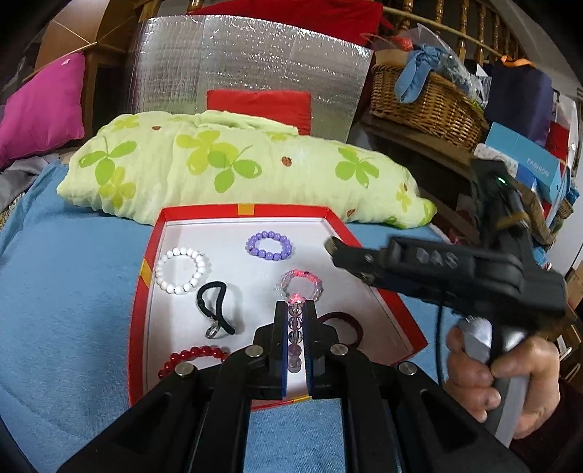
Let me know the depth of the green-leaf pillow at <226, 164>. Round it. Write numbers in words.
thirty-two centimetres
For this image, determine the depth of the wicker basket at <426, 106>. Round it. Write numbers in words.
fifty centimetres
